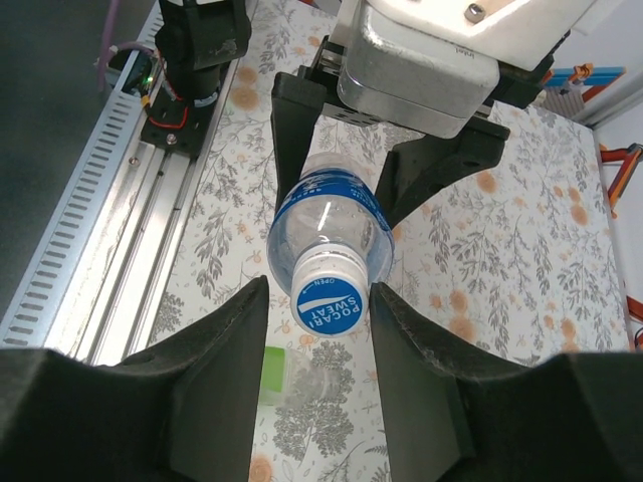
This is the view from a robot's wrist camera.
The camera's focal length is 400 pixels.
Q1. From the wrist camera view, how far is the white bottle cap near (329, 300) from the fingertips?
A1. 0.7 centimeters

